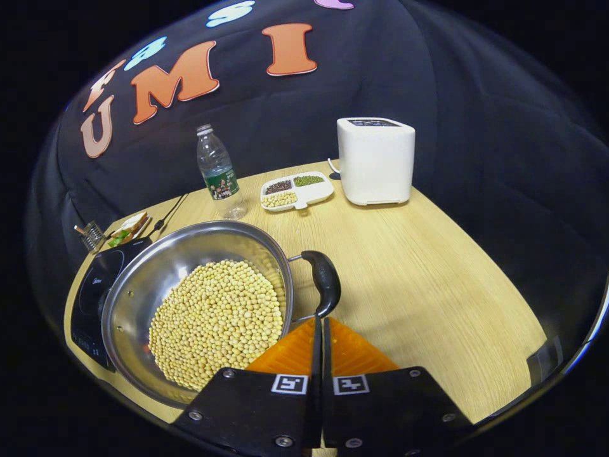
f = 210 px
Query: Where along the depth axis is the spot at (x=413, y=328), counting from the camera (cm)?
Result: Approximately 15.8 cm.
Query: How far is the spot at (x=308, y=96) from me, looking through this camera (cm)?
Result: I'd say 51.5 cm.
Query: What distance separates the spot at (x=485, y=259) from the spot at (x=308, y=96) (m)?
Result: I'd say 0.663 m.
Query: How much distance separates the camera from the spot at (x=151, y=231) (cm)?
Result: I'd estimate 40.5 cm.
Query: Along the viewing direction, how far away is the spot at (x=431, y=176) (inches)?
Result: 24.8 in.
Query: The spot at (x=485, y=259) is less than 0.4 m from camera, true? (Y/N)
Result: Y
